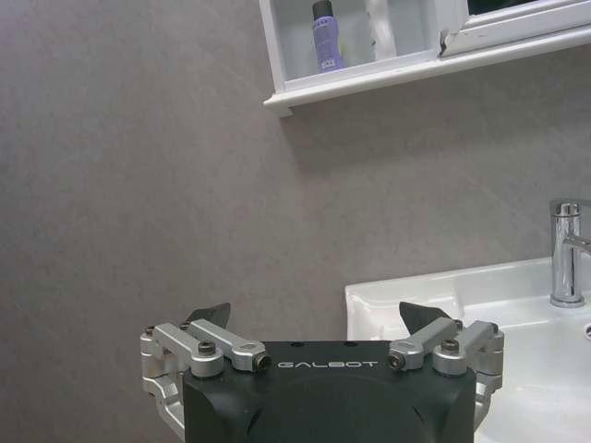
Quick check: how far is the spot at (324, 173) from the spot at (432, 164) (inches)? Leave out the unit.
8.2
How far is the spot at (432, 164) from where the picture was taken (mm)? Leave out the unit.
697
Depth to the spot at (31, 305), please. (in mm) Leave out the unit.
873
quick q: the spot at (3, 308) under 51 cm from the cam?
No
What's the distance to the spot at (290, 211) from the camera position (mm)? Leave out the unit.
749
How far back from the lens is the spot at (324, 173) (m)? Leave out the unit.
0.727
